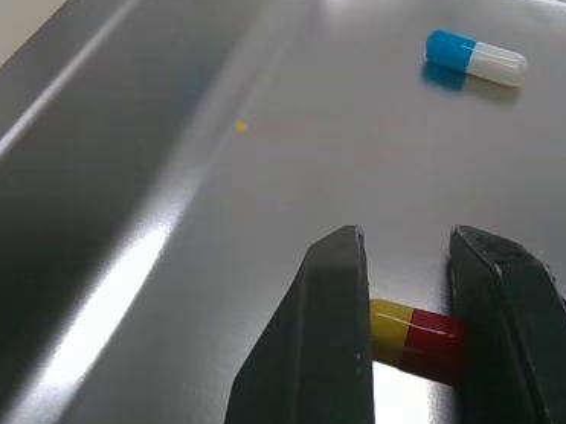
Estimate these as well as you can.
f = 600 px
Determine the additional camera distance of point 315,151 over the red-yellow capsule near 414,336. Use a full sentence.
The distance from the camera to point 315,151 minus the distance to the red-yellow capsule near 414,336 comes out to 2.7 cm.
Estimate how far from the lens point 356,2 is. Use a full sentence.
Relative to the camera, point 356,2 sits at a depth of 14.1 cm.
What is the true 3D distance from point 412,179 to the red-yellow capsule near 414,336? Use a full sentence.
The direct distance between point 412,179 and the red-yellow capsule near 414,336 works out to 3.3 cm.
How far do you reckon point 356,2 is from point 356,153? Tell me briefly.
The distance separating point 356,2 and point 356,153 is roughly 4.7 cm.
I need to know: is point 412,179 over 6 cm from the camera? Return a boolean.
True
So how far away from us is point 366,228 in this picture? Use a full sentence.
From the viewpoint of this photo, point 366,228 is 10.5 cm away.
